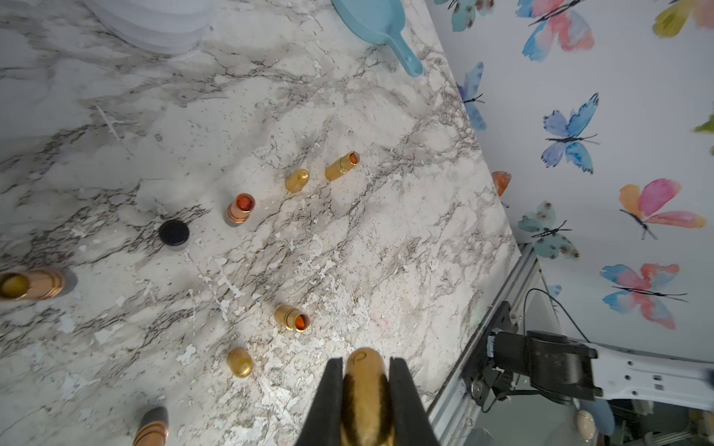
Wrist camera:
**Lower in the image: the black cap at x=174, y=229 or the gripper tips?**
the gripper tips

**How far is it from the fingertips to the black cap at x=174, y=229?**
roughly 181 millimetres

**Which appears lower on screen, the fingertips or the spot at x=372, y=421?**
the spot at x=372, y=421

